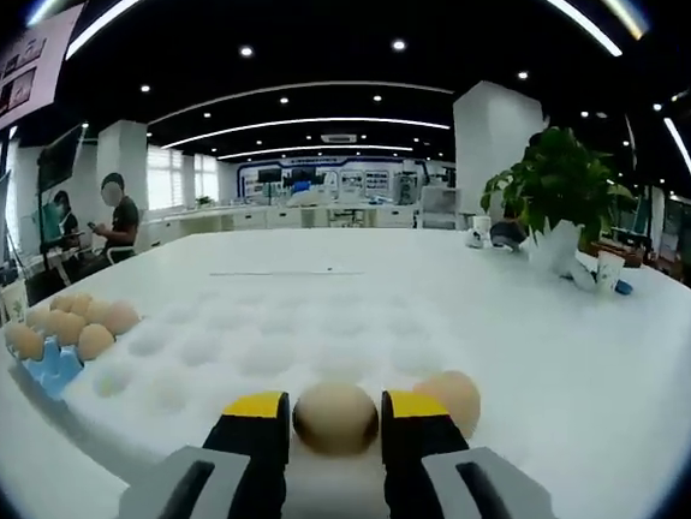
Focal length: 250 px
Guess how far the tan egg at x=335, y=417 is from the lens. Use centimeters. 8.7 cm from the camera.
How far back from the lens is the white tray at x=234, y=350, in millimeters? About 166 mm.
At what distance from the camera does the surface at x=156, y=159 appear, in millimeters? Around 4285 mm.
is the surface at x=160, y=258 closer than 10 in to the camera No
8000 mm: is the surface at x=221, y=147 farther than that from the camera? No
